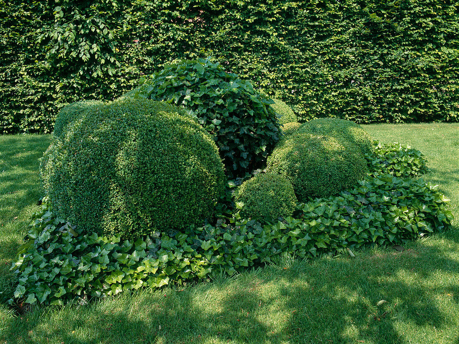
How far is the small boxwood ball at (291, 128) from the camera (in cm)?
507.2
